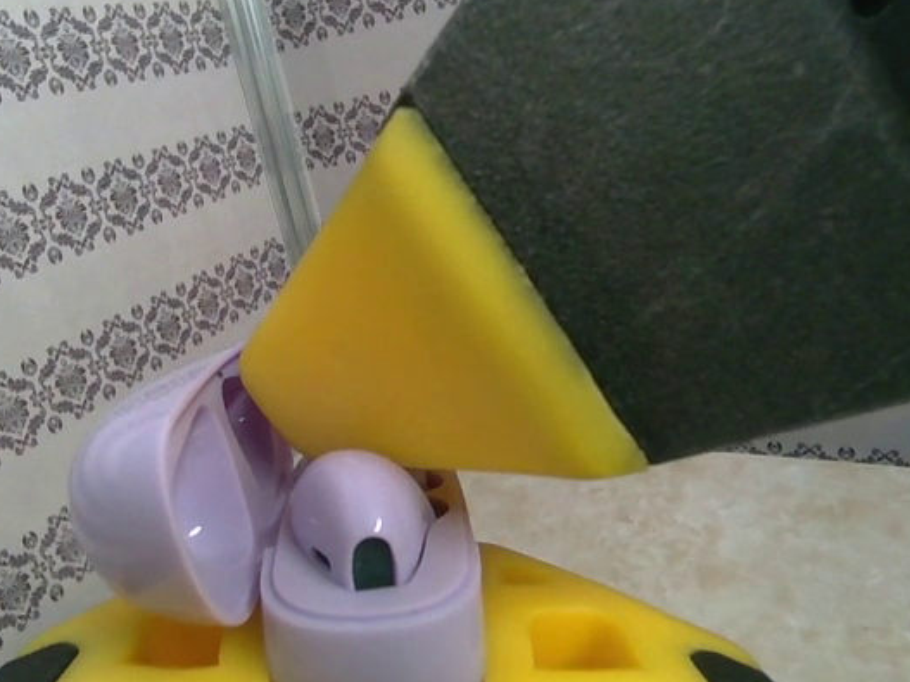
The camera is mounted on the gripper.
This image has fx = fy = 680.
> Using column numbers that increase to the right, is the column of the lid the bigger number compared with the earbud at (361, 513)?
No
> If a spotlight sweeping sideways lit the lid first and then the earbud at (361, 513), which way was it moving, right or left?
Right
